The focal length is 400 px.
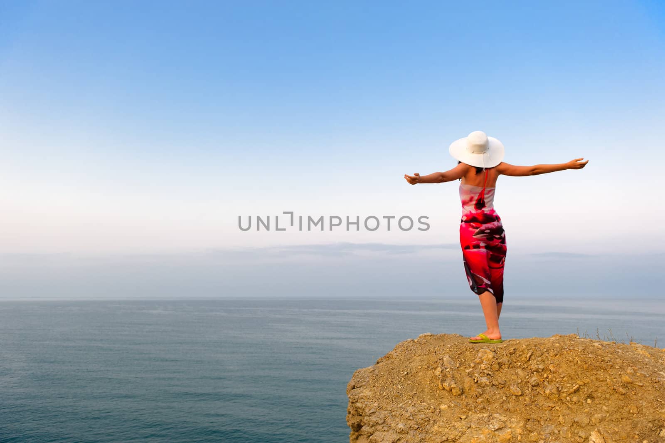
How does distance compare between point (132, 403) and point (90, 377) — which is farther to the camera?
point (90, 377)

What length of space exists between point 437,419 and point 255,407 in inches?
1349

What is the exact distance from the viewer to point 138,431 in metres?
30.6

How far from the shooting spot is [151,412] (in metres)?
35.0

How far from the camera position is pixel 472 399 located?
5.78 m

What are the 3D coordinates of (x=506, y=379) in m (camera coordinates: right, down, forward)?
(2.56, 2.32, 5.95)

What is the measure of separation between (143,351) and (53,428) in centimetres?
3419

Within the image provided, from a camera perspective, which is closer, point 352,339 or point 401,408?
point 401,408

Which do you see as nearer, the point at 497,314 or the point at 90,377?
the point at 497,314

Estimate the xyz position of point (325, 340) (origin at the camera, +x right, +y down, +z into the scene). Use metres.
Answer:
(-1.23, 21.41, 72.50)

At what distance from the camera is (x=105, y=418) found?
34.0m

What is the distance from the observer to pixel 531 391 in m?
5.67

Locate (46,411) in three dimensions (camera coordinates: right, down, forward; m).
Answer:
(-25.46, 16.86, 35.94)

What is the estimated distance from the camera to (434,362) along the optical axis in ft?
22.1

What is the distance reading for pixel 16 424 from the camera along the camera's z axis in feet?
107

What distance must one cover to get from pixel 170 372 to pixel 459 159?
173 ft

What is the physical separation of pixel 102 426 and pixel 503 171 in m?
36.9

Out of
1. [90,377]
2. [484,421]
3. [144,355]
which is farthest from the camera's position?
[144,355]

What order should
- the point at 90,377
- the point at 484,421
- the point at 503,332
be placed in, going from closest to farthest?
the point at 484,421
the point at 90,377
the point at 503,332

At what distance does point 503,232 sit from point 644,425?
11.7ft

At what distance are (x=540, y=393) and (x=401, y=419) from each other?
1.96 m

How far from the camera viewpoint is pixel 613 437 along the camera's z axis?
4.77 metres

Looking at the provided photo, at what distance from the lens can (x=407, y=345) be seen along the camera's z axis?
805 cm
